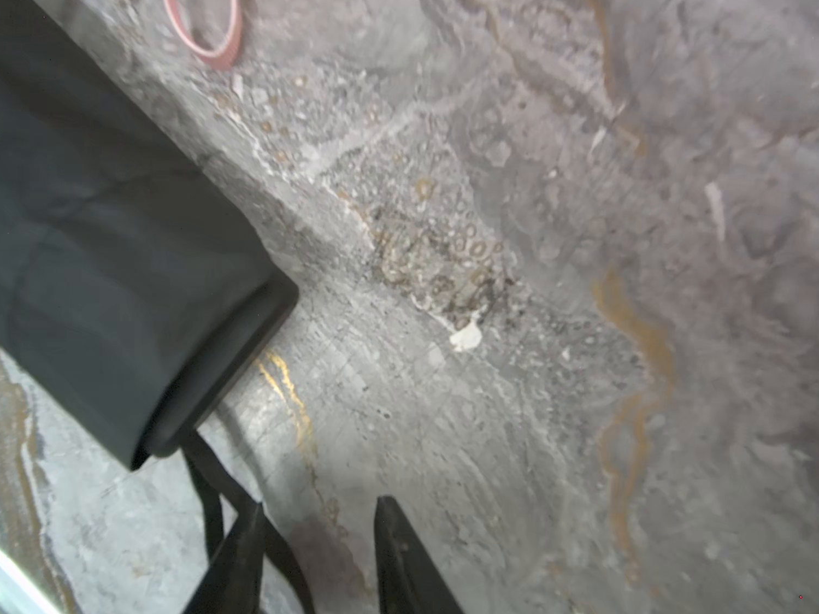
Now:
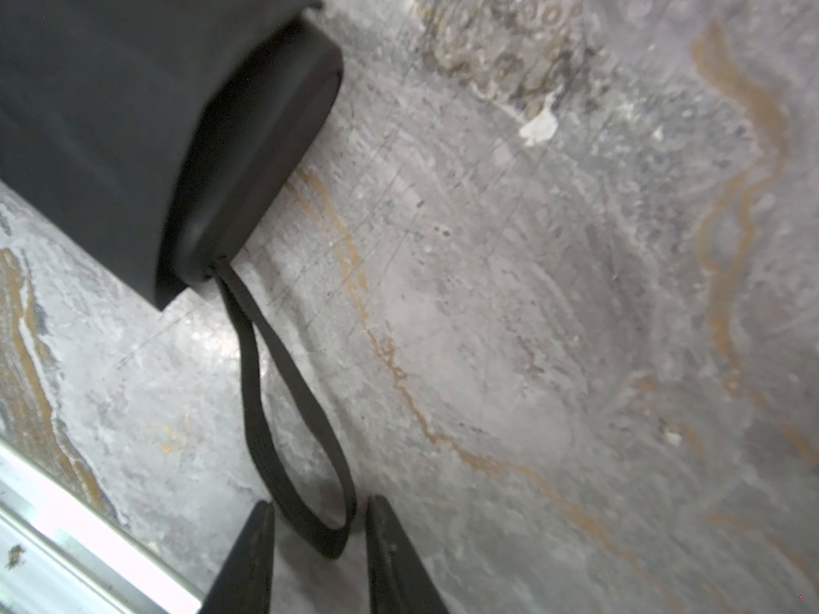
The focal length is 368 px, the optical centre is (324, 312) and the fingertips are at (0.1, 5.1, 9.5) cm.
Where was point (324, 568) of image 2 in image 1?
out of view
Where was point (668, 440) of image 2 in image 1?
out of view
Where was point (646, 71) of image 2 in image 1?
[555, 302]
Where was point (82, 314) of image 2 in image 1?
[76, 447]
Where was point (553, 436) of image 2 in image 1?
[474, 604]
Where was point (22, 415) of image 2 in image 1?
[15, 528]
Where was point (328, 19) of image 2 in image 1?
[296, 232]
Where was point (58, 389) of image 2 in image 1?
[48, 508]
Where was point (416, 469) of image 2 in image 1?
out of view
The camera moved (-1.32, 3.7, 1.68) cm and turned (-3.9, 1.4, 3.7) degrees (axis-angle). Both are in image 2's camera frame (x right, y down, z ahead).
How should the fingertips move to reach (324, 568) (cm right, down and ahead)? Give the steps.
Same point in image 1: out of view, so can't triangulate
Depth by eye ≈ 10.1 cm
Right of the camera ≈ 0.0 cm
Down from the camera ≈ 6.6 cm
Offset = (right, down, depth) - fingertips = (0.0, 6.6, 10.1) - (0.1, 5.1, 9.5) = (-0.1, 1.5, 0.6) cm
Would the fingertips close on that exact spot? maybe
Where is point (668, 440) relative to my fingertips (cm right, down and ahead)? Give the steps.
Same point in image 1: out of view, so can't triangulate
Depth by eye ≈ 8.8 cm
Right of the camera ≈ 8.3 cm
Down from the camera ≈ 2.9 cm
Offset = (right, down, depth) - fingertips = (8.3, 2.9, 8.8) - (0.1, 5.1, 9.5) = (8.2, -2.2, -0.7) cm
Would the fingertips close on that exact spot? no
